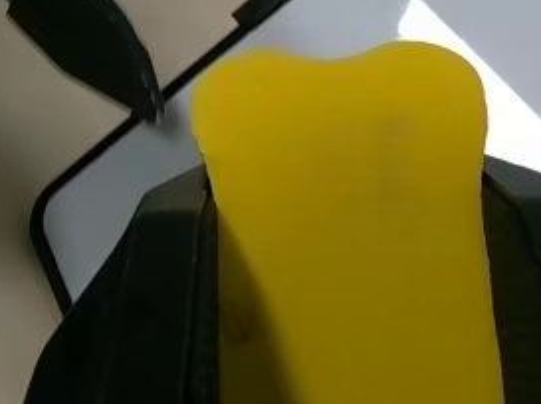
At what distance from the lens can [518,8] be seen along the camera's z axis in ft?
0.680

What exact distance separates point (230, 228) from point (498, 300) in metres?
0.030

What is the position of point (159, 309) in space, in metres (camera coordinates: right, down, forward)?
(-0.010, 0.010, 0.073)

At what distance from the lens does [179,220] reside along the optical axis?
0.085 meters

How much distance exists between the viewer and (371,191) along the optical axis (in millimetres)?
90

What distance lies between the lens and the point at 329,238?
0.292ft

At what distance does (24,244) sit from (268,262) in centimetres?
17.9

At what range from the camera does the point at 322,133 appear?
9.2 cm

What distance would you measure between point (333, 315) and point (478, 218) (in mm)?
20

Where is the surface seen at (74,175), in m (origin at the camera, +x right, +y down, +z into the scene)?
(-0.061, -0.009, 0.241)

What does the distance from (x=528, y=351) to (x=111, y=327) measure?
0.040 meters

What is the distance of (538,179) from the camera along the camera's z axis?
93 millimetres

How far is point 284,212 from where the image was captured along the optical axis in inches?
3.56

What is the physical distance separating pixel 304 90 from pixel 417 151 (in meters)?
0.015

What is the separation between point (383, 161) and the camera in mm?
91

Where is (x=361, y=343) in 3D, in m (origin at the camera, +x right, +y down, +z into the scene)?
(0.010, 0.015, 0.086)

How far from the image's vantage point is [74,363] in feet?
0.225
